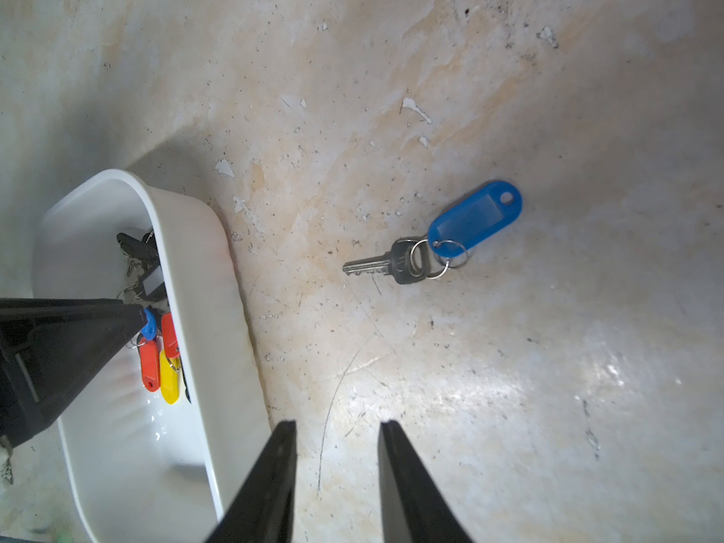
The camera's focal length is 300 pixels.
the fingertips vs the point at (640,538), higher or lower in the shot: higher
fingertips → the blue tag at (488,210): 12.7 cm
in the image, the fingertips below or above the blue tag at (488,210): below
